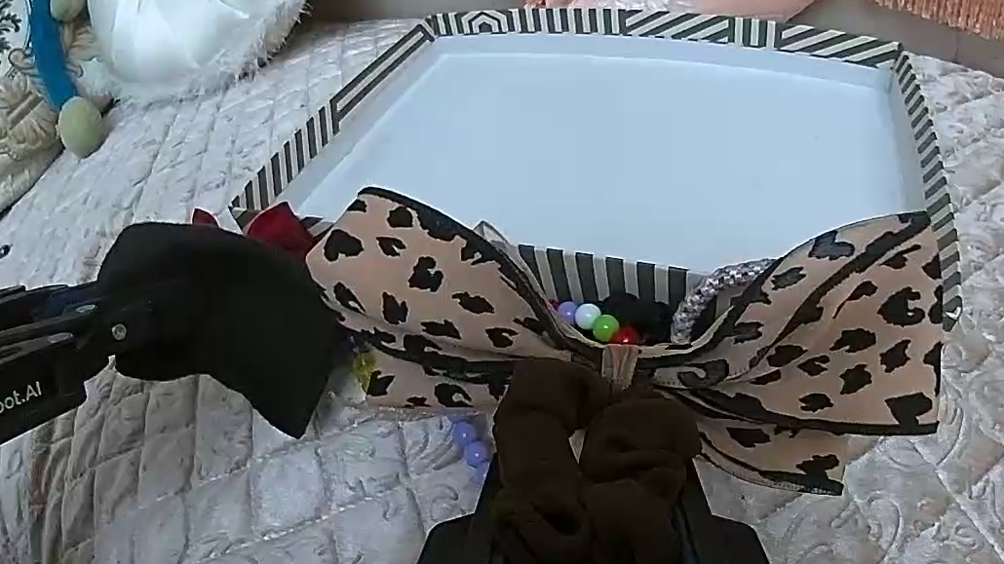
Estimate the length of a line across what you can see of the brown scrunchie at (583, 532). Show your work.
Physical span: about 2.9 cm
Opposite edges: (500, 549), (680, 551)
Span in pixels = sqrt((680 - 500)^2 + (551 - 549)^2) = 180 px
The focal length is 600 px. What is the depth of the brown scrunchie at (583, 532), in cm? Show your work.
Distance = focal length * physical span / span in pixels = 600 * 2.9 / 180 = 9.7 cm
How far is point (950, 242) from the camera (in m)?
0.20
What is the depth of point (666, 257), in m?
0.26
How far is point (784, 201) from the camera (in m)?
0.27
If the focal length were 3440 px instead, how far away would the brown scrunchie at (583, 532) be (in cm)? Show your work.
Distance = focal length * physical span / span in pixels = 3440 * 2.9 / 180 = 55.4 cm
